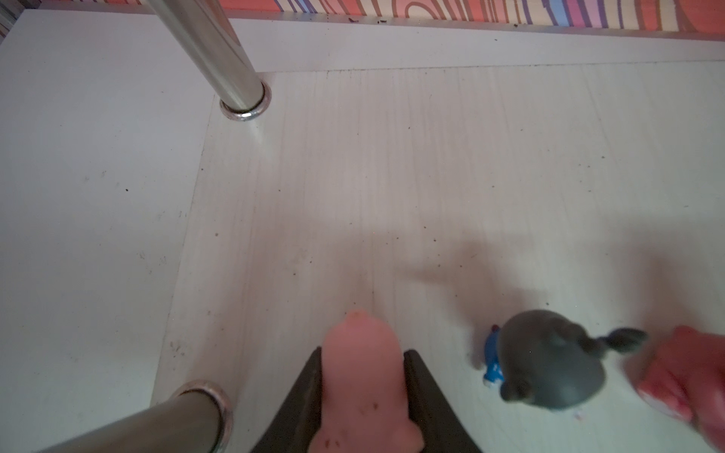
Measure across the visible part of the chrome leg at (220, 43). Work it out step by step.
Actual size: about 2.4 cm
Edges: (194, 63), (235, 33)
Size in pixels = sqrt((235 - 194)^2 + (63 - 33)^2) = 51 px
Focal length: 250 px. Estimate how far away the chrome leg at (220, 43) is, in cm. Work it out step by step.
Distance = focal length * actual size / size in pixels = 250 * 2.4 / 51 = 11.8 cm
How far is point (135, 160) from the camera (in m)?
0.221
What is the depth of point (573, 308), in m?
0.117
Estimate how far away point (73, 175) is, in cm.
21.7
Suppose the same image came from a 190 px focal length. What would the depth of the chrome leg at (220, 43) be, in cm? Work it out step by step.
Distance = focal length * actual size / size in pixels = 190 * 2.4 / 51 = 8.9 cm
